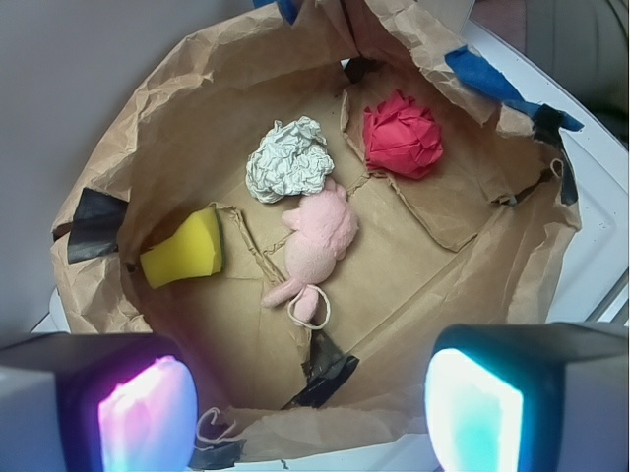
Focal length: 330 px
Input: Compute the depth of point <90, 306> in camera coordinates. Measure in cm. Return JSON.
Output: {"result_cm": 14.5}
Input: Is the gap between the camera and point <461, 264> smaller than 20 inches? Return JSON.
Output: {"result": true}
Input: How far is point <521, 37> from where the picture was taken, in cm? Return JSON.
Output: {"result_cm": 36.0}
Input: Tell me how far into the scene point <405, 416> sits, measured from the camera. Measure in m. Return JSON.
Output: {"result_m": 0.108}
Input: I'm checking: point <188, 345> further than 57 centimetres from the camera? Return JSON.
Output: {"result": false}
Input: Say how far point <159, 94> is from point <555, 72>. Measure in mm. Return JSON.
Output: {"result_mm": 442}
